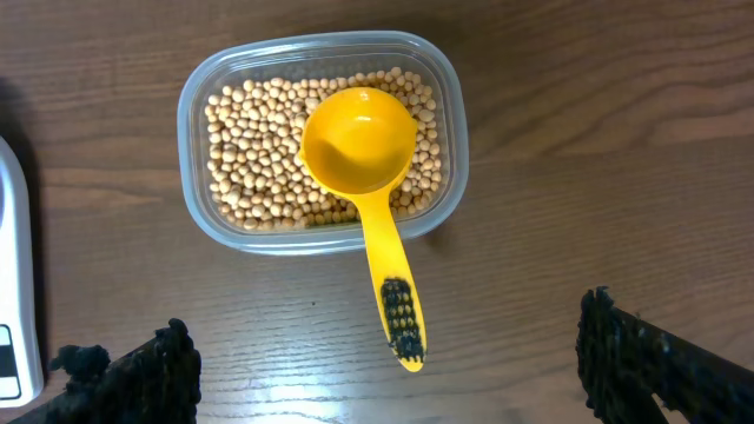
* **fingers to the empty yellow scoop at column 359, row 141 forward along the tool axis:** 151 millimetres
